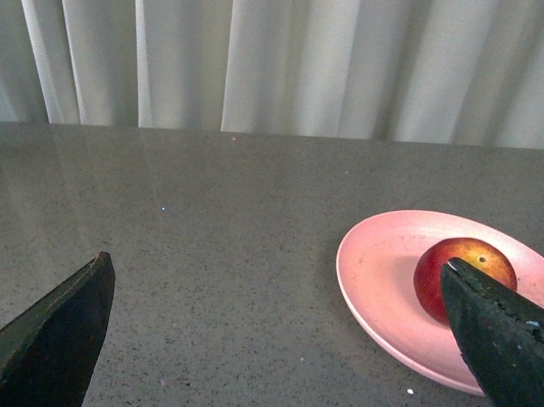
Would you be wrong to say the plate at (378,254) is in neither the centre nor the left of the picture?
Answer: No.
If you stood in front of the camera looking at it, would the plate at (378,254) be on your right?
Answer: No.
